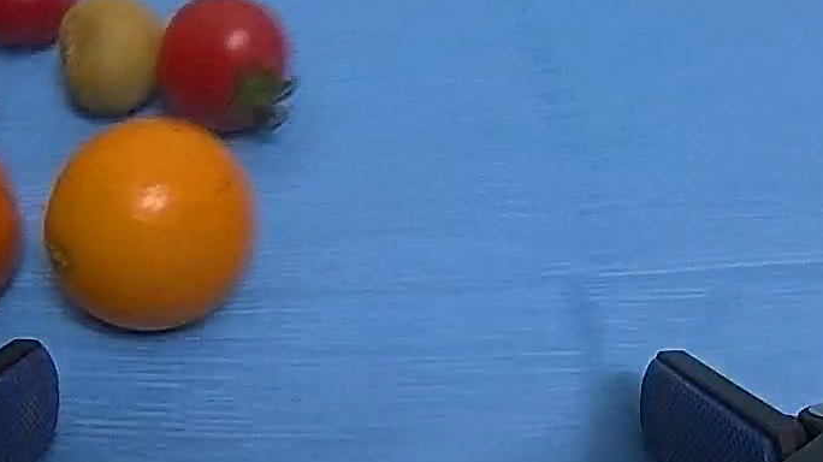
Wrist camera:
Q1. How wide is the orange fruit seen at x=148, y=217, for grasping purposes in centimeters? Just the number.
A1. 3.7

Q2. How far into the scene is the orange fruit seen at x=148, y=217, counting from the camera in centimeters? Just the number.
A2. 15.0

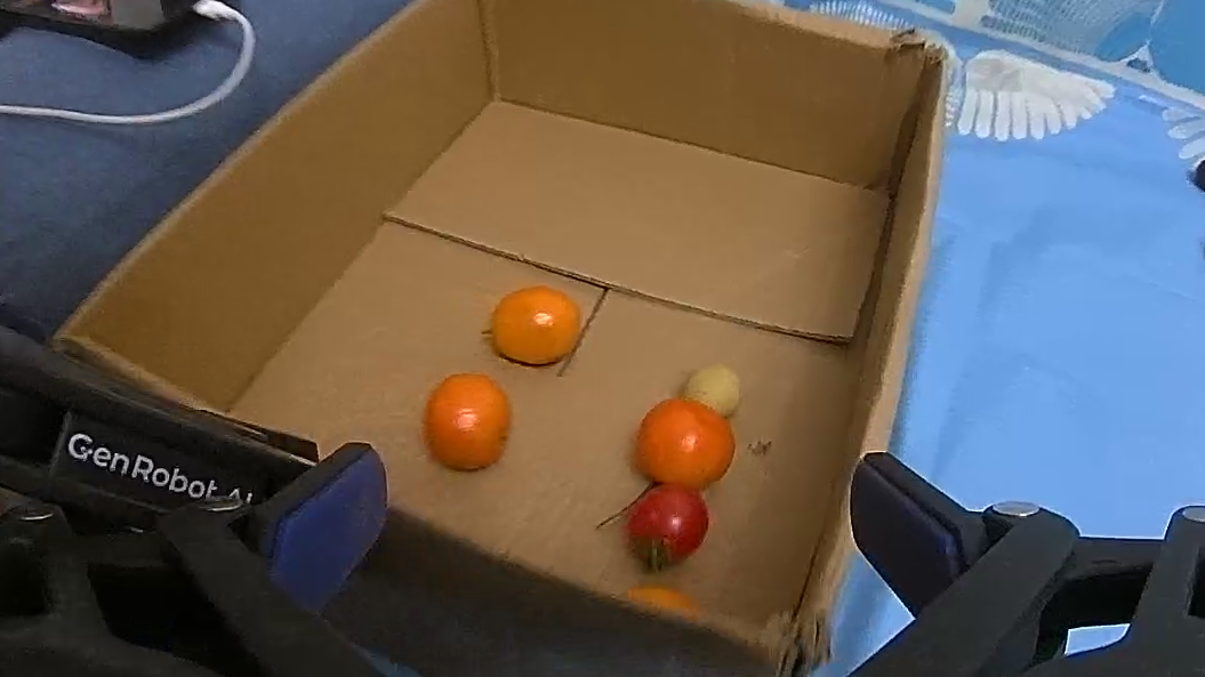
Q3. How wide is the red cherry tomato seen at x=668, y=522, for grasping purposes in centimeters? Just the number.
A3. 3.1

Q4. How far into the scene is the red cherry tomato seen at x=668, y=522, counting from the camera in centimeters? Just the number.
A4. 30.1

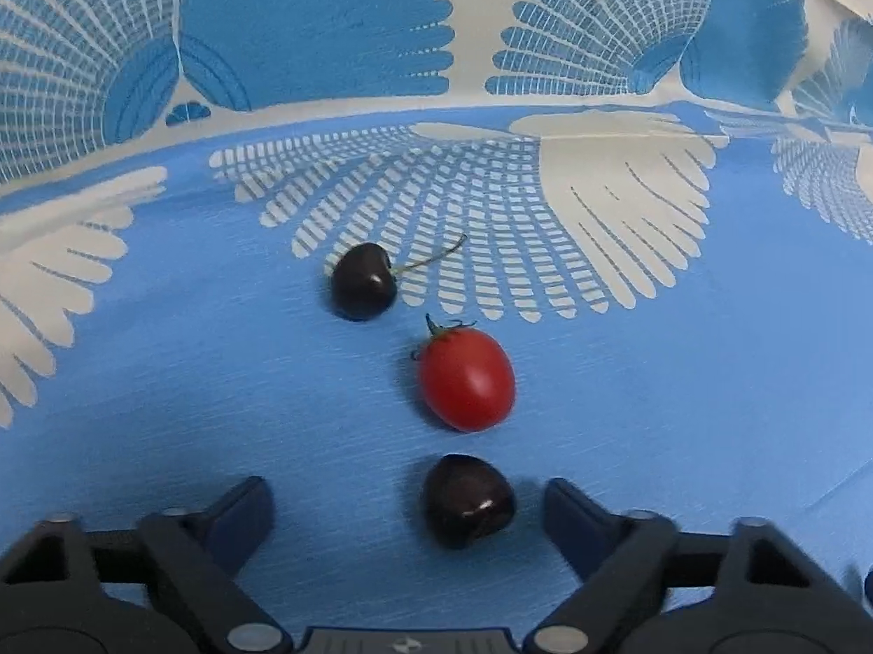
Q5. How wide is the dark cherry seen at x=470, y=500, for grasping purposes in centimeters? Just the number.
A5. 2.5

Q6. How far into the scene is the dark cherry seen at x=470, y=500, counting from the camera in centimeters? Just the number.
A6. 14.3

